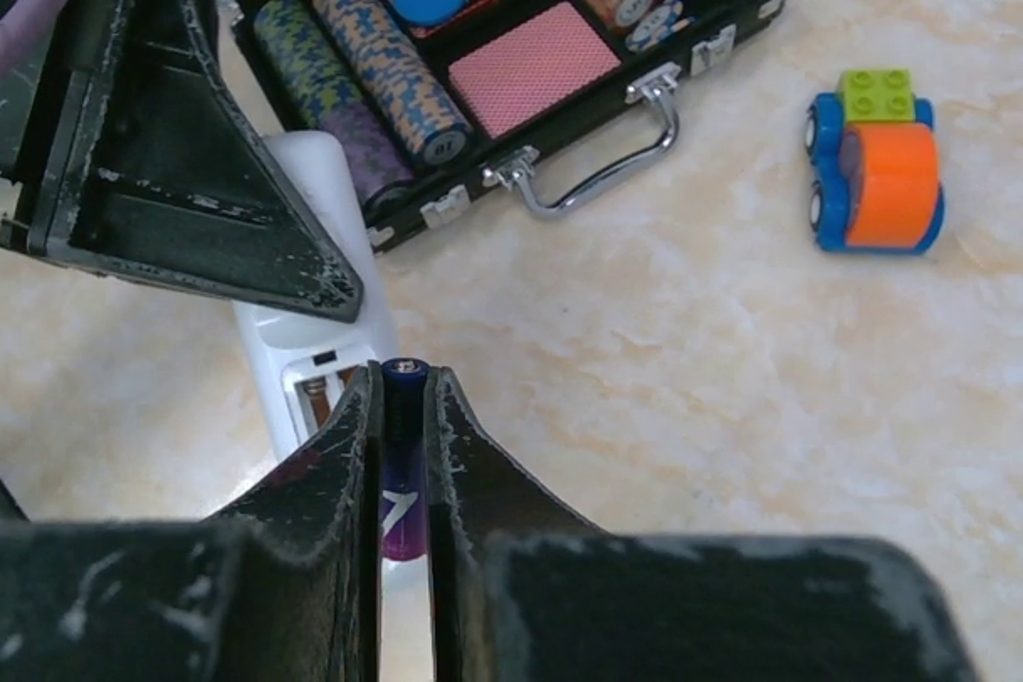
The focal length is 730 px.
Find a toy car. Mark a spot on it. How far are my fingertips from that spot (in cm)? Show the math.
Where the fingertips would meet: pixel (409, 384), depth ≈ 14.9 cm
Toy car: pixel (876, 204), depth ≈ 34.6 cm
Ahead = object depth - fingertip depth = 34.6 - 14.9 = 19.7 cm
Right of the fingertips ≈ 21.9 cm
Down from the fingertips ≈ -5.9 cm
Straight-line distance = √(ahead² + right² + down²) = √(19.7² + 21.9² + (-5.9)²) = 30.0 cm
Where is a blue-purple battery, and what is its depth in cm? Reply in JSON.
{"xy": [405, 372], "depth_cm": 13.9}
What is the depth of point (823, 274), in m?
0.385
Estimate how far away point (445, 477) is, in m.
0.090
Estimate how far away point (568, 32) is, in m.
0.451
